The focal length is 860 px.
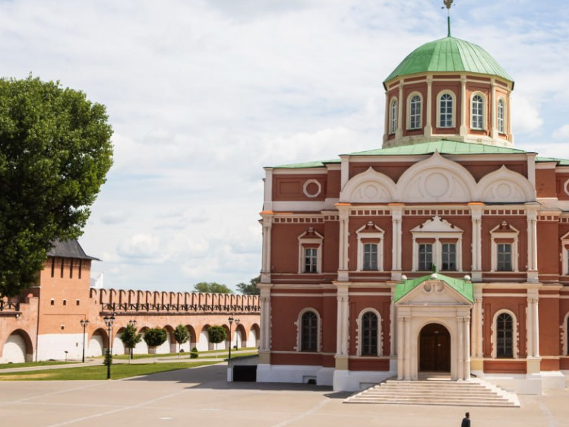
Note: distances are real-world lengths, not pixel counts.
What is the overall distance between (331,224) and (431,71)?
9.84 m

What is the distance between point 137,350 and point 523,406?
4540 centimetres

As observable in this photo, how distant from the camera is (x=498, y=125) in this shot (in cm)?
4410

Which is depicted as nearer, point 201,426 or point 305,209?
point 201,426

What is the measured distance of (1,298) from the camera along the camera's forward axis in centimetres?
4635

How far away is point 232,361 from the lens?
4832 centimetres

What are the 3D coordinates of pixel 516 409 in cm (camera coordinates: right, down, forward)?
(851, 716, 3096)

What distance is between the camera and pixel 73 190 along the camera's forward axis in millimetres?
42332

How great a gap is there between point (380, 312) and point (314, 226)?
18.6 ft

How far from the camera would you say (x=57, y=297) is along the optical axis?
2439 inches

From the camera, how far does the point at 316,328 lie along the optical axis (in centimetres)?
4075

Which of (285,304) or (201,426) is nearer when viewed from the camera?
(201,426)

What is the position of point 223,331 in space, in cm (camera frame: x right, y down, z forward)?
(-549, 1075, 7850)

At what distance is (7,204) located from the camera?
41.2 metres

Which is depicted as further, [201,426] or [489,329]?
[489,329]

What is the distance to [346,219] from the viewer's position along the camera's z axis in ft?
126

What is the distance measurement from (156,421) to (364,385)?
12.3m

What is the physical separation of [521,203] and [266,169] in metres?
12.3

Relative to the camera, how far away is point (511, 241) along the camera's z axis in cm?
3761

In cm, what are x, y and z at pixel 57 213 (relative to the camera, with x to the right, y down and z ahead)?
(-1128, 1, 4335)

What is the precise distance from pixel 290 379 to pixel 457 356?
898 cm
